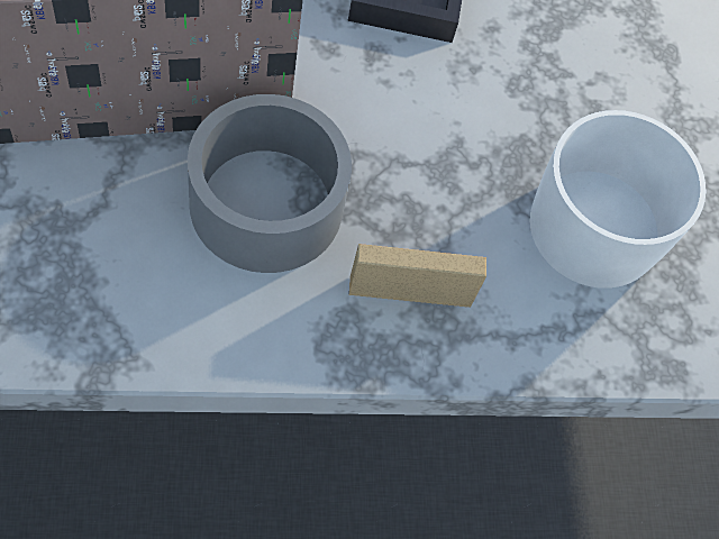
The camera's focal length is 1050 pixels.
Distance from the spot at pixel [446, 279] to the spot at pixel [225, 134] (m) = 0.15
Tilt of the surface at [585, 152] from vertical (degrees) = 4
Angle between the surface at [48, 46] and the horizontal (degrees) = 90
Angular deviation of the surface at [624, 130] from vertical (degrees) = 1
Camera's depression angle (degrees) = 63
